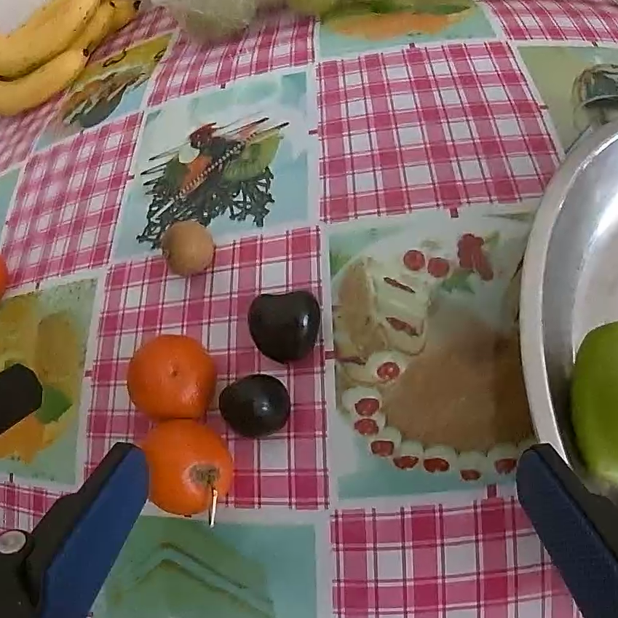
The green oval fruit seen at (616,380) appears at a camera distance of 12.3 cm.
The small brown fruit seen at (188,245) appears at a camera distance of 18.8 cm.
The width across the small brown fruit seen at (188,245) works out to 2.3 cm.
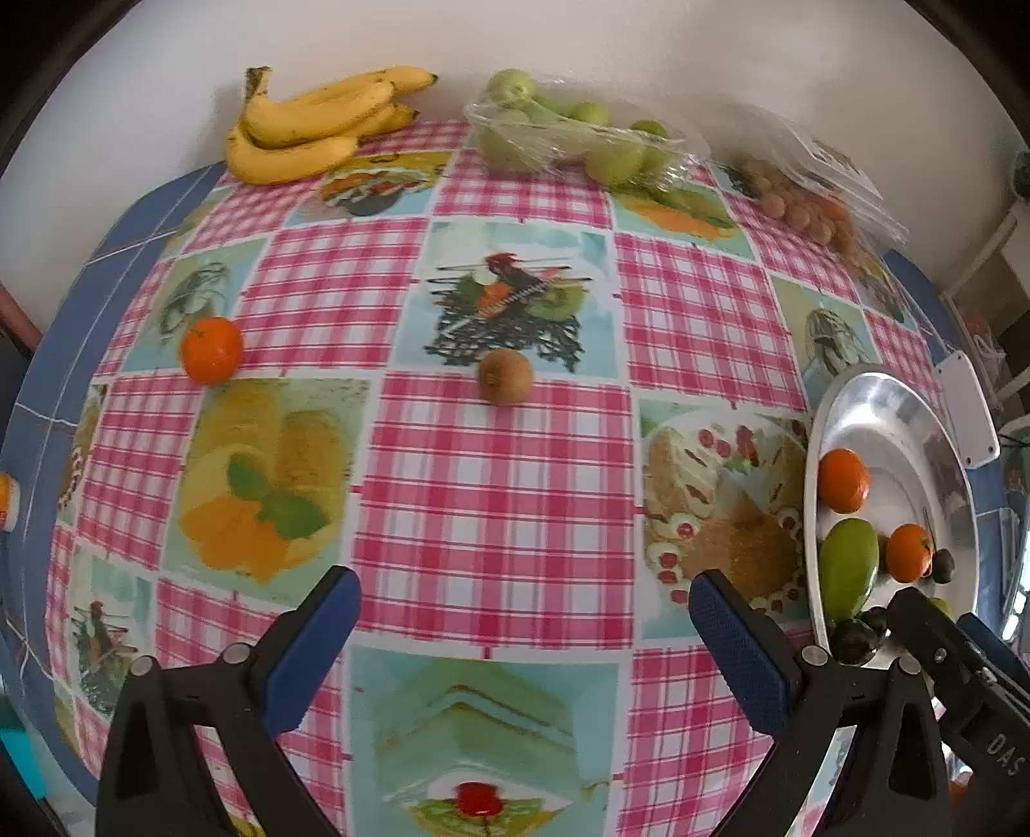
The tangerine seen at (842,487) appears at a camera distance of 15.2 cm.
The brown kiwi-like fruit seen at (506,373) appears at a camera distance of 16.2 cm.
The width across the brown kiwi-like fruit seen at (506,373) works out to 2.3 cm.
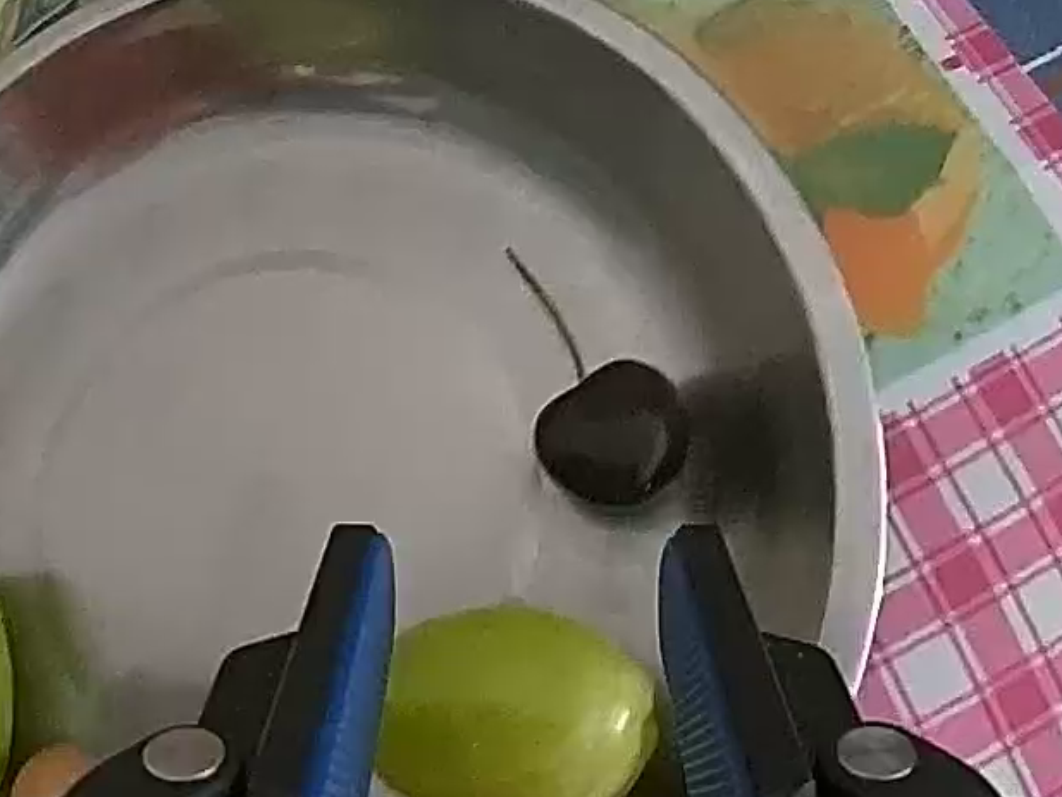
The round steel bowl appears at a camera distance of 22.6 cm.
The dark cherry seen at (611,436) appears at a camera distance of 17.9 cm.
The width across the dark cherry seen at (611,436) works out to 2.6 cm.
